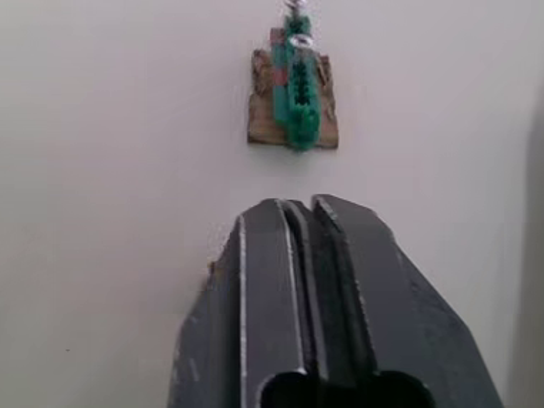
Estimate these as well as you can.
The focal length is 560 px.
For this image, is the point at (259, 318) less than 1 in away from the camera?
Answer: No
Please report the distance between the lens and the point at (509, 171).
Answer: 6.6 in
How far is the point at (530, 109) from me, looking through this camera?
Answer: 7.3 in
How far away from the viewer does the point at (360, 74) sit?
Answer: 7.3 in
From where this photo was taken, how far away is the point at (267, 59)?
Answer: 7.2 in
Determine the distance from the point at (530, 109) to the point at (259, 318).
Answer: 6.0 in
Work out how far the point at (267, 59) is from the point at (536, 126).
Answer: 3.4 in
At what distance from the camera does the point at (536, 126) appear?
Answer: 7.1 in
